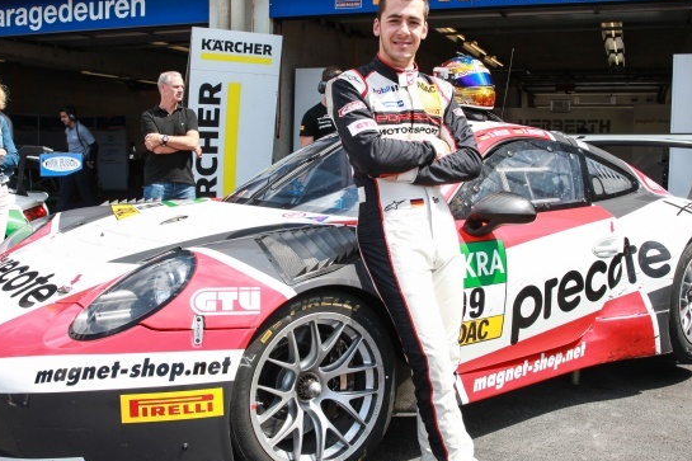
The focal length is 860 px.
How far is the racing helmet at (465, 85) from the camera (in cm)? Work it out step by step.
Endpoints: (450, 59), (493, 109)
Physical size ≈ 33.6 cm
Apparent size = √((493 - 450)² + (109 - 59)²) = 66 px
Depth = focal length · physical size / apparent size = 860 · 33.6 / 66 = 437.8 cm
